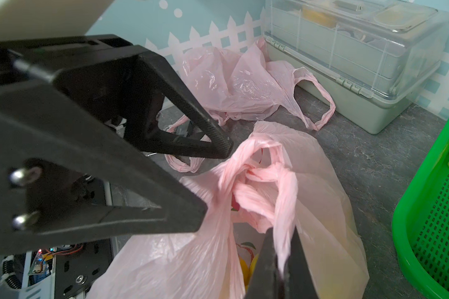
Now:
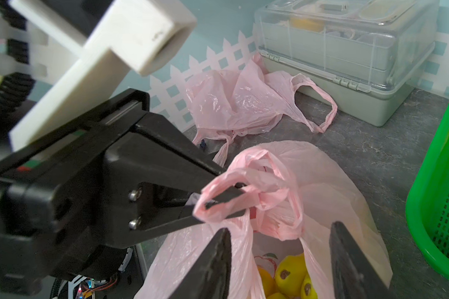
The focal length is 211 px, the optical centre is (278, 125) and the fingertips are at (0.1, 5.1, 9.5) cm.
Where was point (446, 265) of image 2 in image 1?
[424, 278]
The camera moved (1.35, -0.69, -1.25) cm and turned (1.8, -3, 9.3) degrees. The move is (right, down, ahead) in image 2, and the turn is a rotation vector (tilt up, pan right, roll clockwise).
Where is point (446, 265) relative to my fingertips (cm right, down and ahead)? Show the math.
Same point in image 1: (424, 278)
Lens distortion: small, but non-square pixels can throw off triangulation
Depth by eye ≈ 22.8 cm
Right of the camera ≈ 18.3 cm
Down from the camera ≈ 14.2 cm
Offset = (right, down, depth) − fingertips = (18.3, 14.2, 22.8) − (0.1, 5.1, 9.5) = (18.2, 9.1, 13.3) cm
Between the fingers? no
